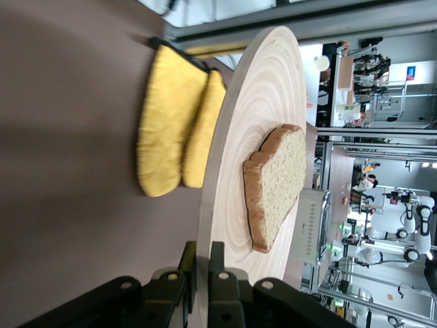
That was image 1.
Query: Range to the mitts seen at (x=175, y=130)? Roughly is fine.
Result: about 17 inches
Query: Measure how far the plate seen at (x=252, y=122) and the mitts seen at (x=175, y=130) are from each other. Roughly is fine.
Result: about 10 inches
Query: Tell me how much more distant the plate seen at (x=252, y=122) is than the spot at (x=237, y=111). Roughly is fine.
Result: about 2 inches
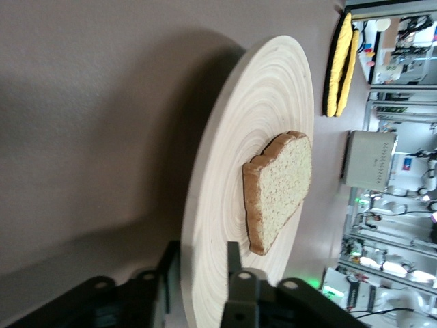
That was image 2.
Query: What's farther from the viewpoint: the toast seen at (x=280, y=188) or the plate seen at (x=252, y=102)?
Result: the toast
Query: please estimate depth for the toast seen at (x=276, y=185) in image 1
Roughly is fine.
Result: about 9 inches
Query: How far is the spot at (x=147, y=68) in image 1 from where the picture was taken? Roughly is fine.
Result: about 15 inches
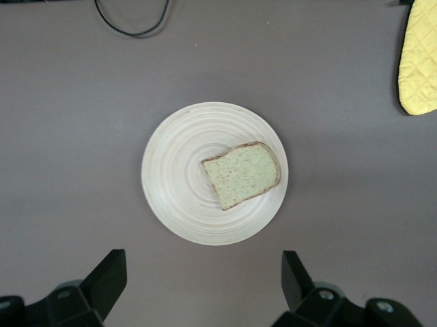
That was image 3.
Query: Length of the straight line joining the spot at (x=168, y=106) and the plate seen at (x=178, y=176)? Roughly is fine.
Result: about 6 inches
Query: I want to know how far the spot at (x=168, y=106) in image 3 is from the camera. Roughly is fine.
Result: about 22 inches
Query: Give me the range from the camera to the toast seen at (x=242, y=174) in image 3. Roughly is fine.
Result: about 22 inches
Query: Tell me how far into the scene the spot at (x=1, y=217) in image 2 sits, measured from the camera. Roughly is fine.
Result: about 4 inches
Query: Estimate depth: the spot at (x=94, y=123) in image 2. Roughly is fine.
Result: about 6 inches
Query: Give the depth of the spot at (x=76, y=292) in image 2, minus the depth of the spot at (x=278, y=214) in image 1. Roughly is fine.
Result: -6 inches
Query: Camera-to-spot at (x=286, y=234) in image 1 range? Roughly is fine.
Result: about 13 inches
